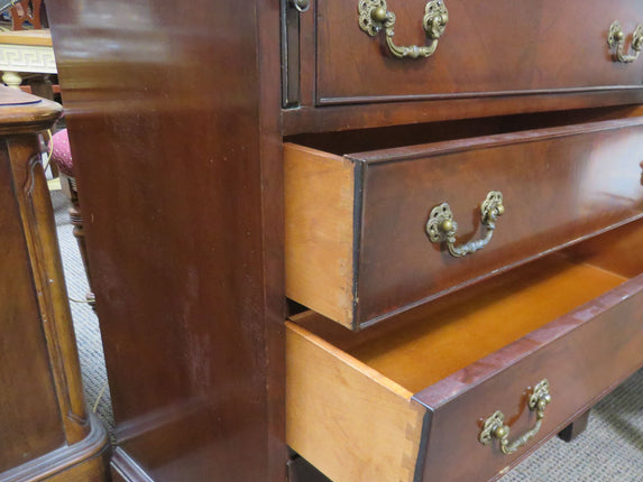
the ornate brass hardware @ (449, 226)_width (centimetres): 9.0
